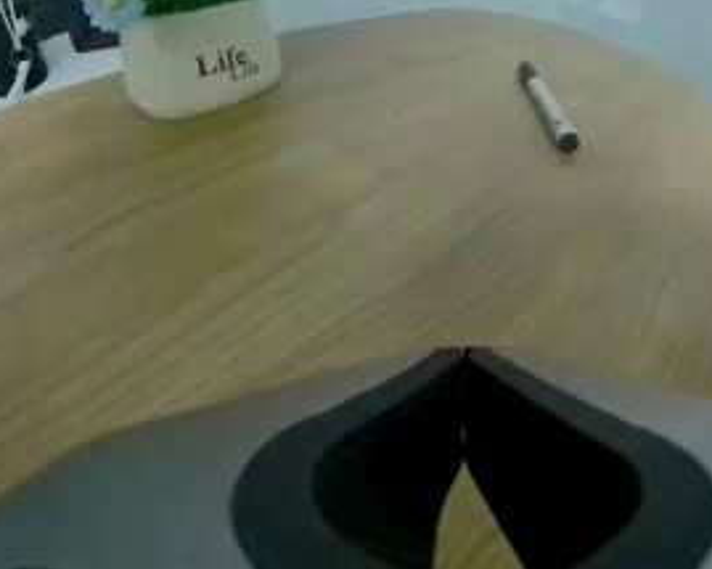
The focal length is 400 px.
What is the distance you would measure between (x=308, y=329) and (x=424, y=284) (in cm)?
5.7

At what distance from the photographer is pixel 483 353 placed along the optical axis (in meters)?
0.106

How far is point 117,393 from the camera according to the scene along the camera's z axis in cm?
16.4

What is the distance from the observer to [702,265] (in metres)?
0.188

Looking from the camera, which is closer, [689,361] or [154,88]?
[689,361]

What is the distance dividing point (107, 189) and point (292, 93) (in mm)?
157

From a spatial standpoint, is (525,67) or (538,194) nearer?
(538,194)

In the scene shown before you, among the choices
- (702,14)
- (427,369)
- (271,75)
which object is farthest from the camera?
(702,14)

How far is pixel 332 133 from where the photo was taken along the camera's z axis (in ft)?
0.881

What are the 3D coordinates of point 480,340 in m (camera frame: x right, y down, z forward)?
(0.053, 0.026, 0.175)

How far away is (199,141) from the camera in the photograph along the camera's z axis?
10.27 inches

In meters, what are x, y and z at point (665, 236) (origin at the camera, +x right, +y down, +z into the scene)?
(0.190, -0.018, 0.204)

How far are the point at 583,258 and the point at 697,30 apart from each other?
1113 millimetres

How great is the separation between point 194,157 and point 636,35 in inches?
48.22

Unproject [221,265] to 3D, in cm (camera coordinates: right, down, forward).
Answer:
(-6.6, -0.7, 20.1)

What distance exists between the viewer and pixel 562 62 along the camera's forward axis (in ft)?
1.209

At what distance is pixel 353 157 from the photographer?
0.252 m

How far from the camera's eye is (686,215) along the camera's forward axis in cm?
21.3

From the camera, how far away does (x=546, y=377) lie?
91 millimetres

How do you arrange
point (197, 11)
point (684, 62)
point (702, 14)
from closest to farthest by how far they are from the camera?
1. point (197, 11)
2. point (702, 14)
3. point (684, 62)

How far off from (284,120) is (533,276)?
20.3 centimetres

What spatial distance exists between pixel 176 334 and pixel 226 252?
48 mm

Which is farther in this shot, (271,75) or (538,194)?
(271,75)
